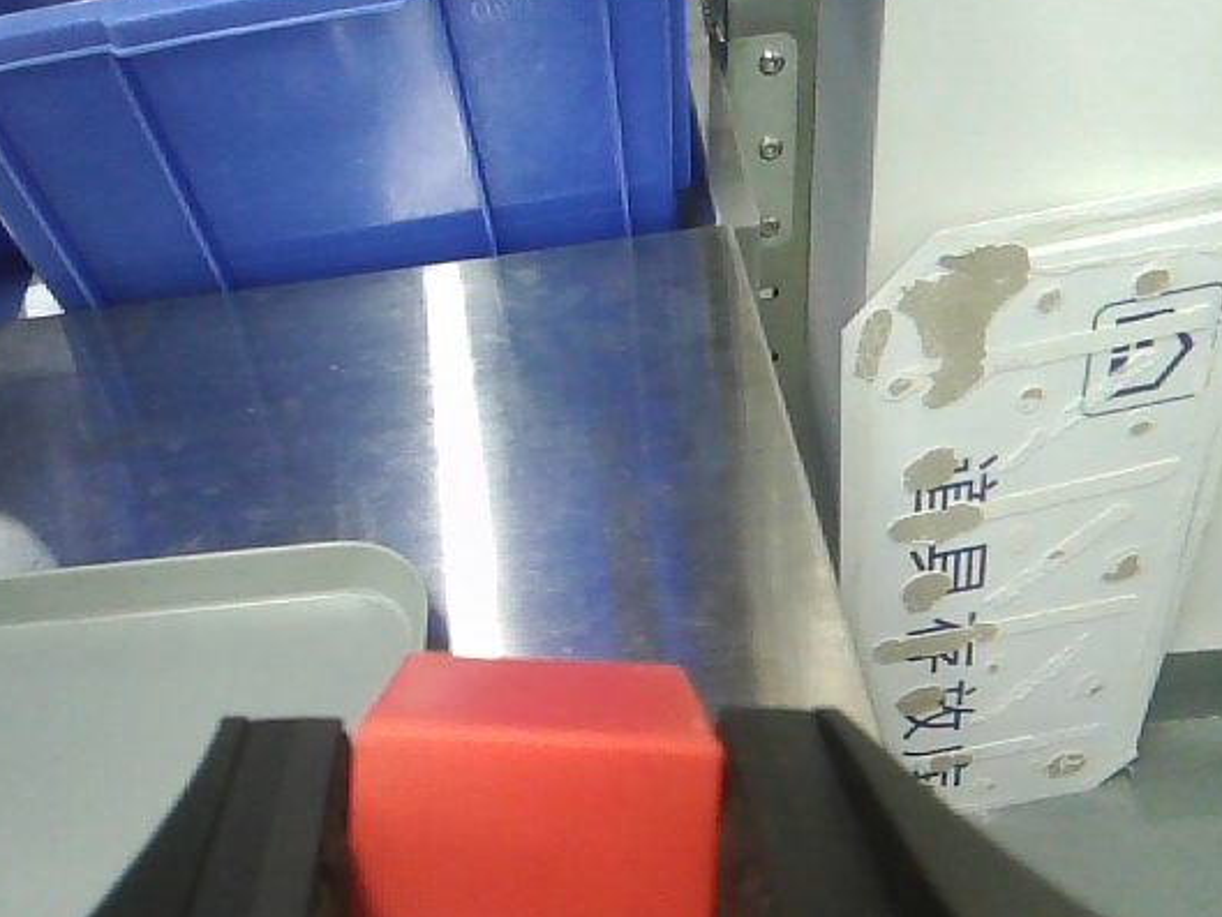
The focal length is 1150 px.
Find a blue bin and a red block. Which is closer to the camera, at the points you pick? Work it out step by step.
Blue bin: pixel (264, 125), depth ≈ 49.7 cm
Red block: pixel (537, 798), depth ≈ 9.8 cm
Depths: 9.8 < 49.7
Closer: red block
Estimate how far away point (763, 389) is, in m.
0.429
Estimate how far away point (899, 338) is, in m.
0.791
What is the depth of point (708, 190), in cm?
54.9
